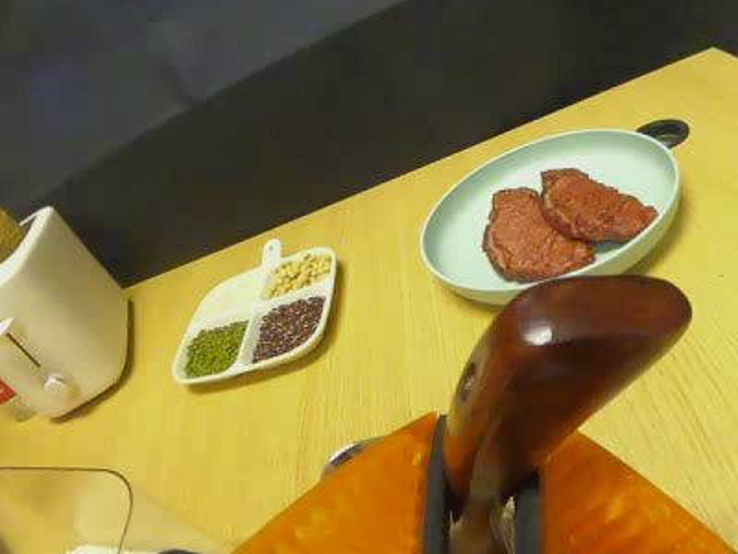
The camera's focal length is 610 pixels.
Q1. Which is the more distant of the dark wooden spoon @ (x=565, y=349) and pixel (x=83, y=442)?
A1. Pixel (x=83, y=442)

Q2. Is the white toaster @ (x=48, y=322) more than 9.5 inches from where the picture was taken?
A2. Yes

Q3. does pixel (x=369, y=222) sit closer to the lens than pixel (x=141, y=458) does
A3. No

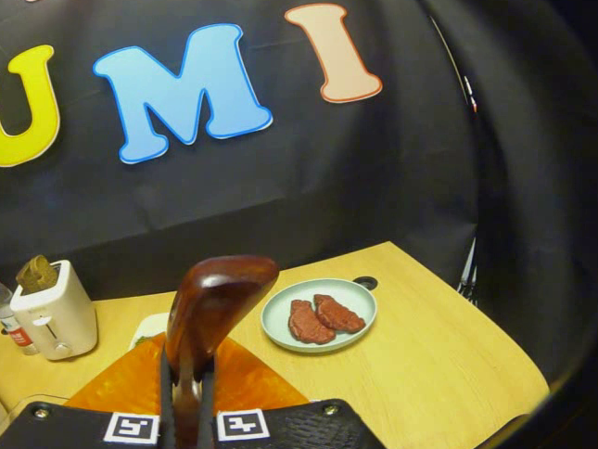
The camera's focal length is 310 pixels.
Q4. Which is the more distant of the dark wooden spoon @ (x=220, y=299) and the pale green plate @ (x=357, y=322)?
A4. The pale green plate

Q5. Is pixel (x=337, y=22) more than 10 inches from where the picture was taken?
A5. Yes

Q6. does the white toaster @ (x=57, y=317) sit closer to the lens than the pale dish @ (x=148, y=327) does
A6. Yes

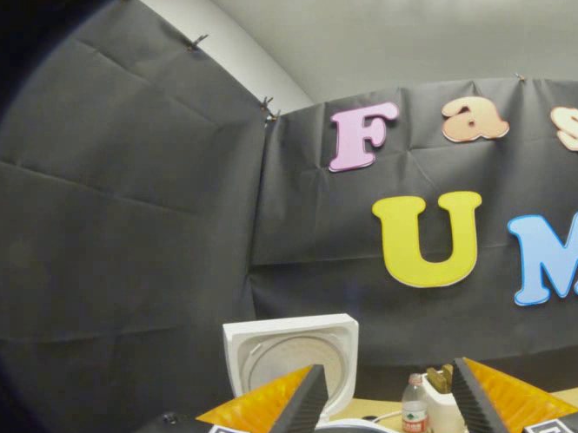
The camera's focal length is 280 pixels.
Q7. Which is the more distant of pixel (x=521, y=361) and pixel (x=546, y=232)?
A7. Pixel (x=546, y=232)

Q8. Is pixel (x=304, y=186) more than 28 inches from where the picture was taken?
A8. Yes

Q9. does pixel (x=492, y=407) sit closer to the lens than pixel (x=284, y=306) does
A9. Yes

